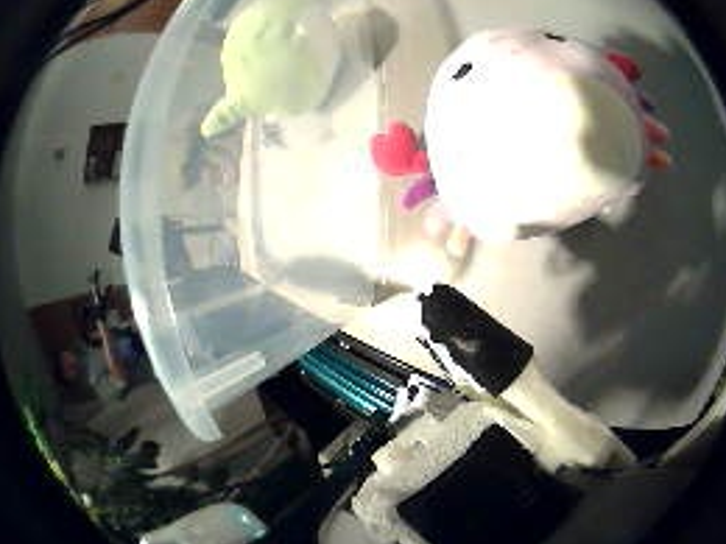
Operator: Estimate the camera's range to point [272, 132].
(A) 37.3 centimetres
(B) 17.6 centimetres
(C) 8.3 centimetres
(D) 3.9 centimetres
Robot: (C) 8.3 centimetres
Operator: In terms of distance from the camera, by what margin does point [369, 400] exceed point [484, 157]?
(A) 9.0 centimetres
(B) 5.3 centimetres
(C) 25.8 centimetres
(D) 15.3 centimetres
Robot: (C) 25.8 centimetres
Operator: Is point [464, 168] less than 10 centimetres out from the lens?
(A) Yes
(B) No
Robot: (A) Yes
Operator: what depth is point [517, 224] at
(A) 15.7 centimetres
(B) 7.4 centimetres
Robot: (B) 7.4 centimetres
